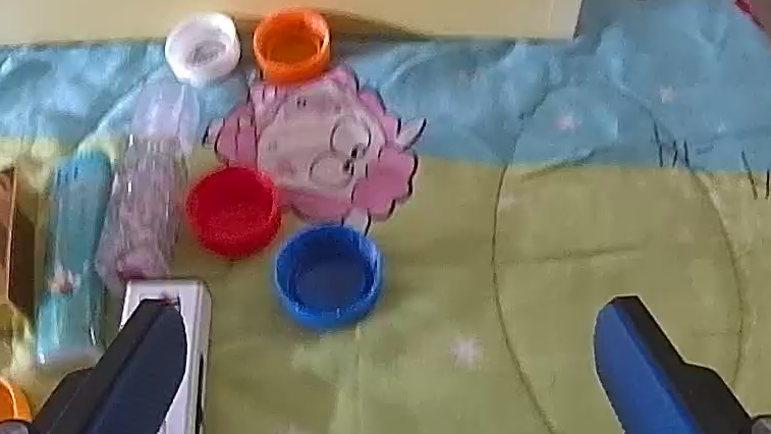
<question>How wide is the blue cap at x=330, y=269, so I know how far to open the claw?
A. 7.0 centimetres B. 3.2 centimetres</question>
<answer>B. 3.2 centimetres</answer>
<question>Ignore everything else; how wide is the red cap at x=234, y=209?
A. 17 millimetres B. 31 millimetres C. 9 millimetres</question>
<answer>B. 31 millimetres</answer>
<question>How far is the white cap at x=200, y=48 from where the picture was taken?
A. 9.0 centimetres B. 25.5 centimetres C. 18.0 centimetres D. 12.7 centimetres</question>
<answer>B. 25.5 centimetres</answer>
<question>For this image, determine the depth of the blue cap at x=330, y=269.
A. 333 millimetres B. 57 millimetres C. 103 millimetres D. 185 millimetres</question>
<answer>D. 185 millimetres</answer>
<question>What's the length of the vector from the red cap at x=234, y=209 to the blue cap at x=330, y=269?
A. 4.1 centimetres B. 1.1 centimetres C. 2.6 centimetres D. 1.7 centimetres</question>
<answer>A. 4.1 centimetres</answer>
